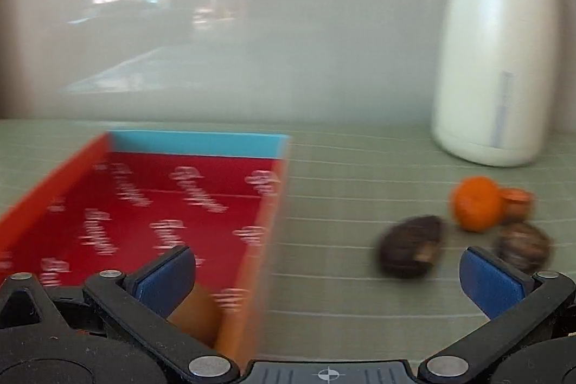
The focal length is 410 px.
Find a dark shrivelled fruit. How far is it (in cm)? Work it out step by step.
Location: (409, 248)
Edges: (377, 246), (441, 246)
Span in the image = 441 − 377 = 64 px
Physical span ≈ 4.0 cm
Depth = focal length × physical span ÷ span in the image = 410 × 4.0 ÷ 64 = 25.6 cm
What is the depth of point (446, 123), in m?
0.407
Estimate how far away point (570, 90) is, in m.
0.474
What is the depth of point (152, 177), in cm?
32.6
